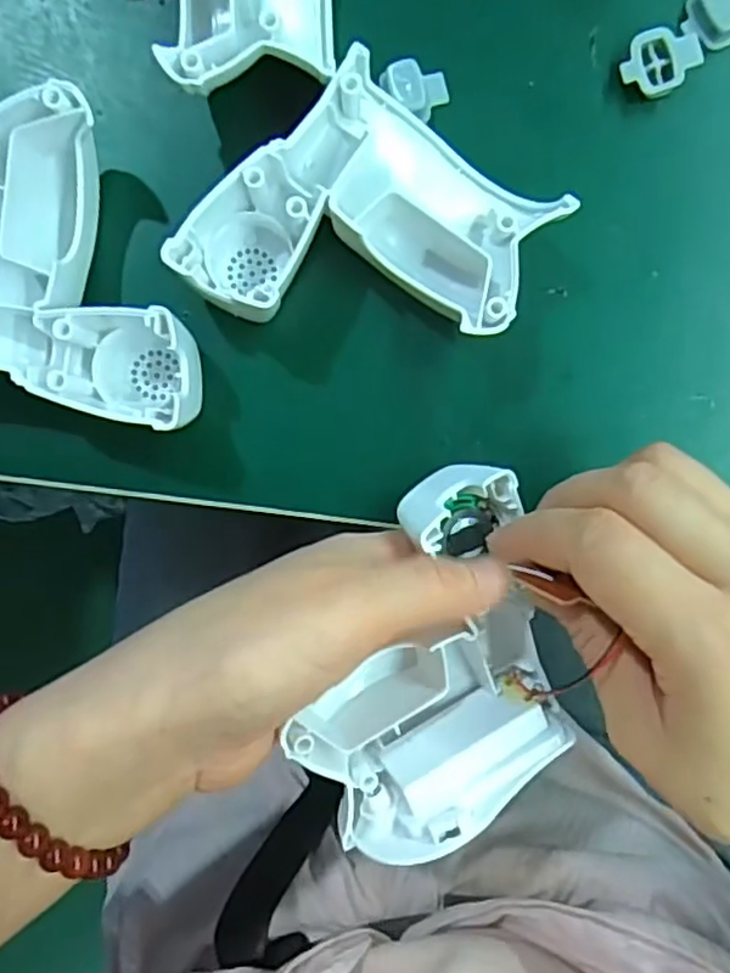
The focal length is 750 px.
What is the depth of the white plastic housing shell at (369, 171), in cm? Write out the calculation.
Edges: (252, 152), (503, 332)
Real size ≈ 10.6 cm
Apparent size = √((503 - 252)² + (332 - 152)²) = 309 px
Depth = focal length × real size / apparent size = 750 × 10.6 / 309 = 25.7 cm
